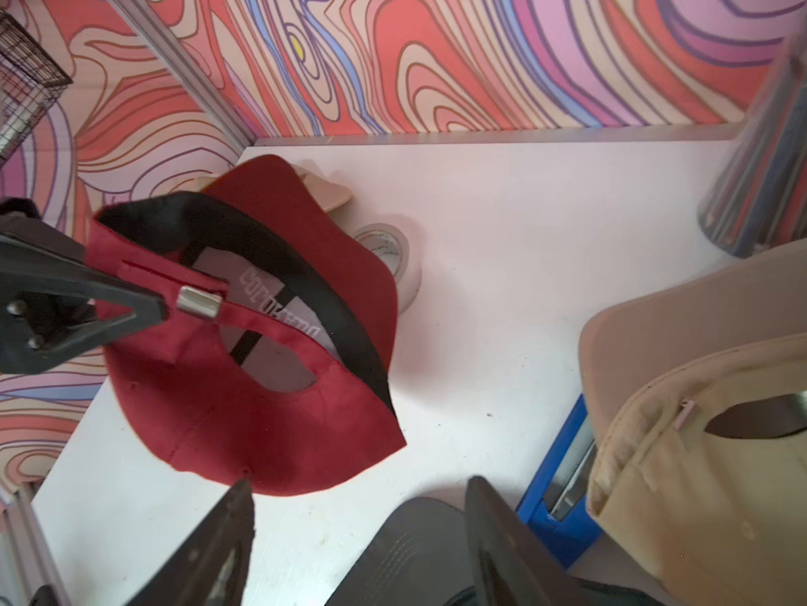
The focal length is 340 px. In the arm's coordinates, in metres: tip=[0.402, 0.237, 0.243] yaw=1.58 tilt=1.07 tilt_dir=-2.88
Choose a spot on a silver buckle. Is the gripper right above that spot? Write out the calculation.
Silver buckle: at (199, 304)
Going straight down, the gripper lands at: (483, 515)
Offset right in the picture: about -0.111 m
Offset up in the picture: about 0.093 m
Picture right, in the arm's axes = (cos(yaw), sin(yaw)) = (cos(1.58), sin(1.58)) = (-0.009, 1.000)
Picture up, in the arm's axes = (-sin(yaw), cos(yaw)) = (-1.000, -0.009)
Move = offset right * picture right + offset up * picture up = -0.111 * (-0.009, 1.000) + 0.093 * (-1.000, -0.009) = (-0.092, -0.112) m
Goal = tip + move = (0.402, 0.237) + (-0.092, -0.112) = (0.310, 0.125) m
Length of the move = sqrt((-0.092)^2 + (-0.112)^2) = 0.145 m
Lined up (within 0.02 m)? 0.145 >= 0.02, so no
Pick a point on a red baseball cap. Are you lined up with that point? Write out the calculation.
Red baseball cap: at (262, 420)
Going straight down, the gripper lands at: (483, 515)
Offset right in the picture: about -0.109 m
Offset up in the picture: about 0.047 m
Picture right, in the arm's axes = (cos(yaw), sin(yaw)) = (cos(1.58), sin(1.58)) = (-0.009, 1.000)
Picture up, in the arm's axes = (-sin(yaw), cos(yaw)) = (-1.000, -0.009)
Move = offset right * picture right + offset up * picture up = -0.109 * (-0.009, 1.000) + 0.047 * (-1.000, -0.009) = (-0.046, -0.109) m
Goal = tip + move = (0.402, 0.237) + (-0.046, -0.109) = (0.356, 0.128) m
Length of the move = sqrt((-0.046)^2 + (-0.109)^2) = 0.118 m
Lined up (within 0.02 m)? 0.118 >= 0.02, so no
